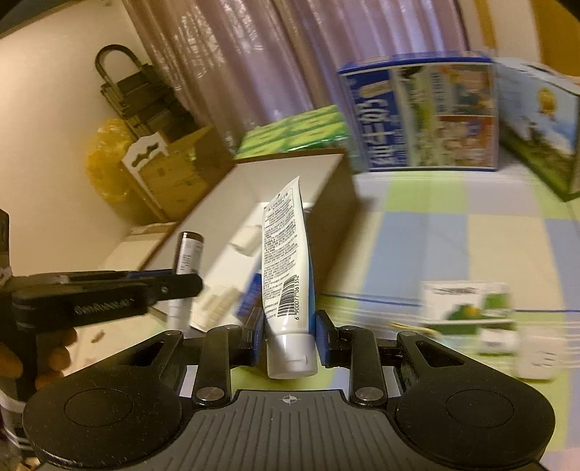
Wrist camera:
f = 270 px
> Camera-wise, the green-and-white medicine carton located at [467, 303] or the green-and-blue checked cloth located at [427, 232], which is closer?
green-and-white medicine carton
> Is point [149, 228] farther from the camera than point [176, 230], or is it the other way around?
point [149, 228]
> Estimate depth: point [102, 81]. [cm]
117.7
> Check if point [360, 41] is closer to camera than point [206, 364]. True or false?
False
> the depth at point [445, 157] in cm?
43.8
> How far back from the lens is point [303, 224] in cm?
15.3
